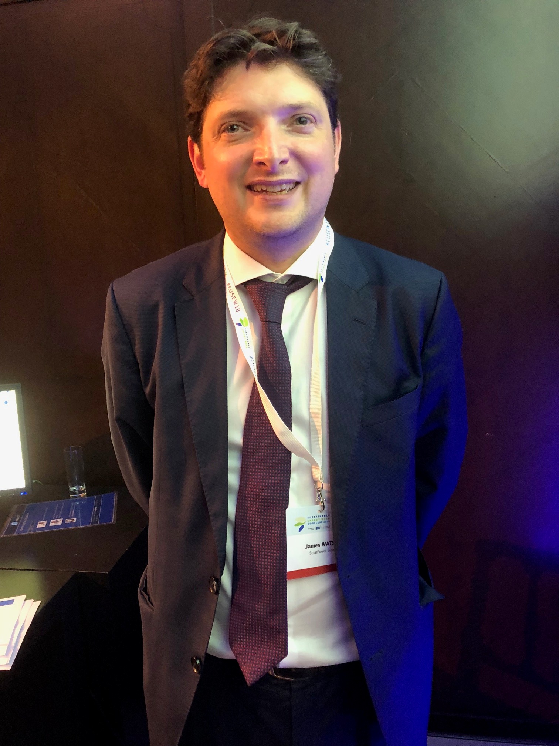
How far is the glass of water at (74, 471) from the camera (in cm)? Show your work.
Edge pixels: (72, 446), (77, 497)
Actual size ≈ 15.9 cm
Size in pixels = √((77 − 72)² + (497 − 446)²) = 51 px
Focal length ≈ 600 px
Depth = focal length × actual size / size in pixels = 600 × 15.9 / 51 = 187.1 cm
